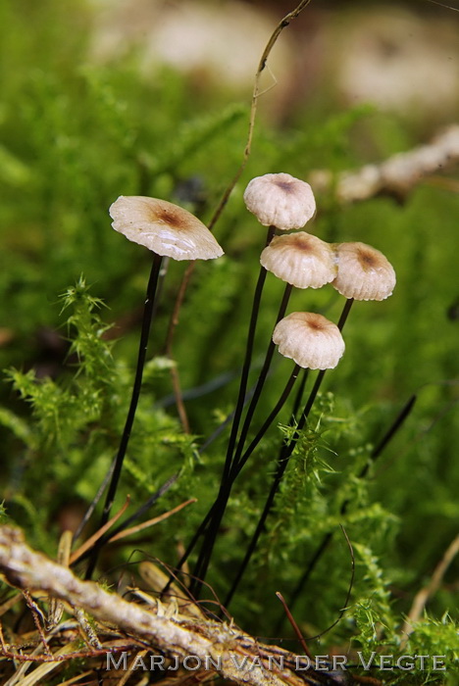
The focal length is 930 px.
the mushroom stem near (133, 400) real-world length = 0.03 meters
the thin black stem near (234, 426) real-world length = 0.04 meters
the mushroom near (163, 242) real-world length = 0.04 meters
the thin black stem near (234, 426) depth value = 0.10 meters
